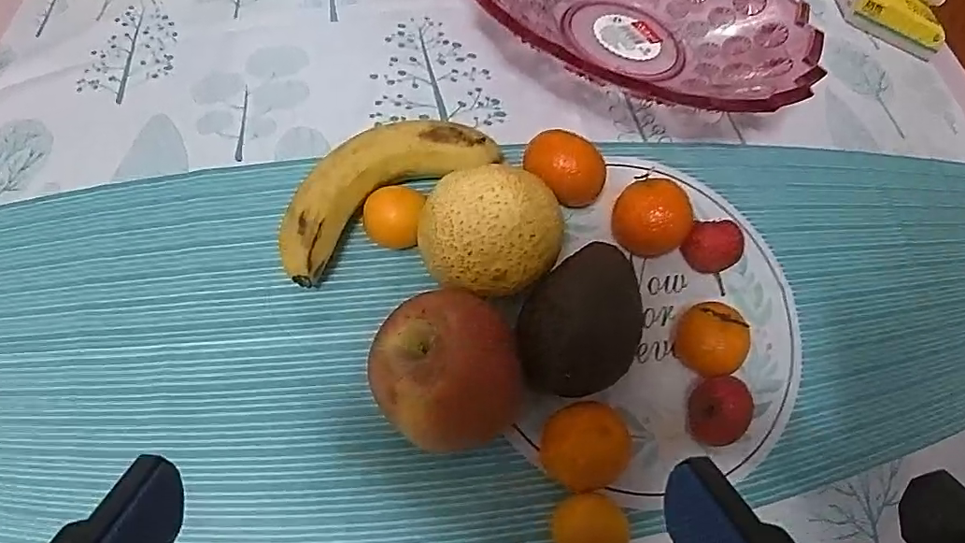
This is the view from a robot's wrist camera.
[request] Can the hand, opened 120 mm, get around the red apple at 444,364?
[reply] yes
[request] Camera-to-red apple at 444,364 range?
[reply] 222 mm
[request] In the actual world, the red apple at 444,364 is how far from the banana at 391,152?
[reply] 129 mm
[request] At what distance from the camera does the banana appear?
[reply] 297 mm
